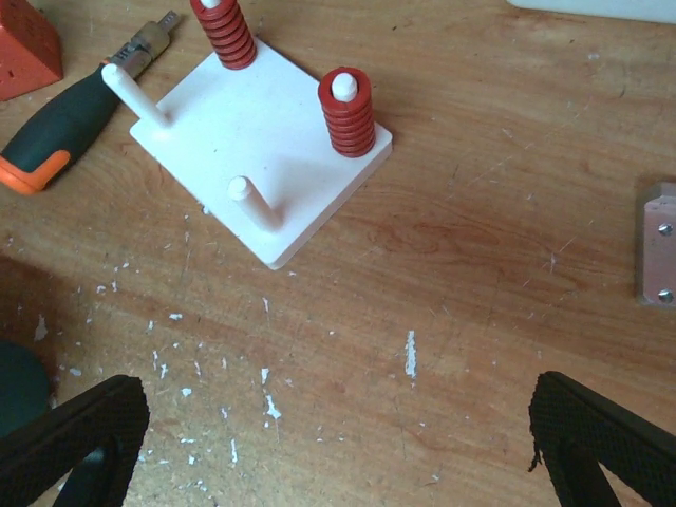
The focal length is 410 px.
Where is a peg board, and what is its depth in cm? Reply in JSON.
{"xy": [269, 148], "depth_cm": 28.4}
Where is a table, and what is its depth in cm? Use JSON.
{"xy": [475, 275], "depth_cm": 25.5}
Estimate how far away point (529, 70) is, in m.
0.29
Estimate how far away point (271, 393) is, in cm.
25.0
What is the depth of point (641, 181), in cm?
25.7
